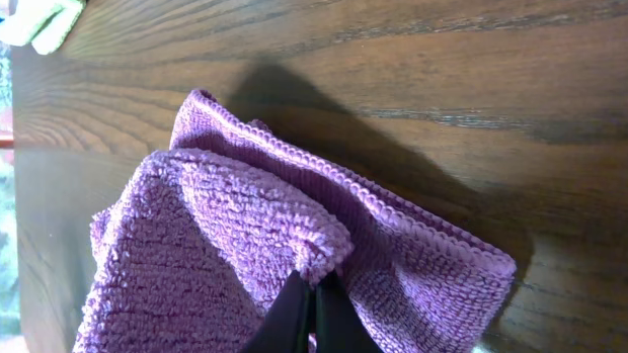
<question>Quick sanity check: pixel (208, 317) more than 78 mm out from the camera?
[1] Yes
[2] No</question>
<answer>1</answer>
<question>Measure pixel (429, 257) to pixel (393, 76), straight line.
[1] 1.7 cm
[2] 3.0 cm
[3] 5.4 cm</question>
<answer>3</answer>
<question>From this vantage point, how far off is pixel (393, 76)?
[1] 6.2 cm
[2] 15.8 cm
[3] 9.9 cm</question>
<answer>3</answer>
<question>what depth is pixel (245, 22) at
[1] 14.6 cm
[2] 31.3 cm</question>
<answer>1</answer>
